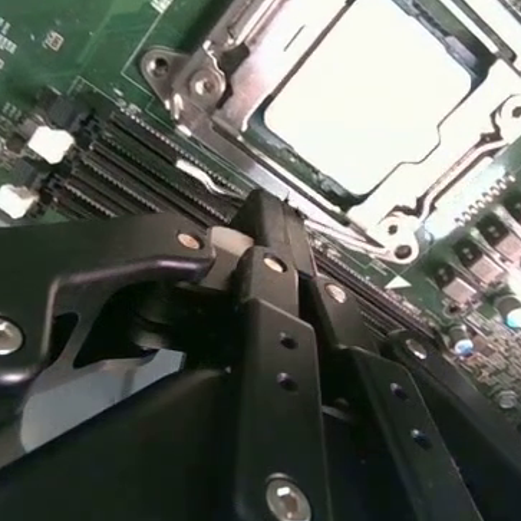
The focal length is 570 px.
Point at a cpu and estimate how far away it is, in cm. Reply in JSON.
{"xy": [371, 89], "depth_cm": 14.8}
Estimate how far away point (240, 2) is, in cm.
14.0
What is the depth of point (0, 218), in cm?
17.1
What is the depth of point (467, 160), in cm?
16.3
